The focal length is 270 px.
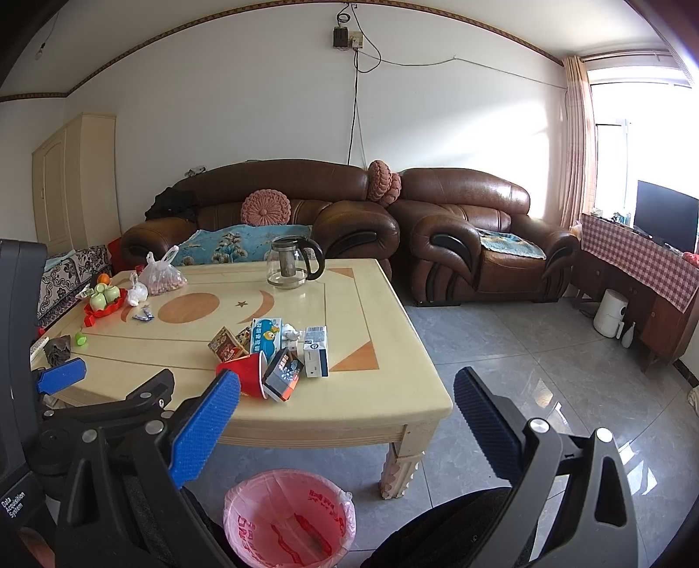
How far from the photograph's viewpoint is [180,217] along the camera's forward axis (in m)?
1.662

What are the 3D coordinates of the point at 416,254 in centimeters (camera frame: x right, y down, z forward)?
(40.3, -23.7, 150.1)

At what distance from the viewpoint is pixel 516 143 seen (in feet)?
6.440

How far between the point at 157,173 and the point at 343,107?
1.813 meters

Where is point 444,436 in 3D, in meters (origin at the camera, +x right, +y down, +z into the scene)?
(0.350, 0.503, 0.815)

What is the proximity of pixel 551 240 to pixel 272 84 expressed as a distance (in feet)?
8.340

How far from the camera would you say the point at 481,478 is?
0.637m

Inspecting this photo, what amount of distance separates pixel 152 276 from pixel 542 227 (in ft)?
8.118

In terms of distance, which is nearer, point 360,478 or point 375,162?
point 360,478

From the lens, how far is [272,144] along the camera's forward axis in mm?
1917

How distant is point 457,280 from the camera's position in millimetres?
1593

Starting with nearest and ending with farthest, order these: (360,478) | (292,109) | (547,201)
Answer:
(360,478)
(292,109)
(547,201)

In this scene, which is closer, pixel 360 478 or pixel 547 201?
pixel 360 478

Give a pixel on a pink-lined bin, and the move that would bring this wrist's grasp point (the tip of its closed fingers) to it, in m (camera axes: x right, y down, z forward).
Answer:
[290,520], offset (-0.155, 0.584, 0.406)

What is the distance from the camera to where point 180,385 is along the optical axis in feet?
1.411

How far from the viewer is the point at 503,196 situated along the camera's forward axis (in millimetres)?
1938

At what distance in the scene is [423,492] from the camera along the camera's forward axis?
627 mm

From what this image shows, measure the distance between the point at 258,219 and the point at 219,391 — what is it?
5.937 ft
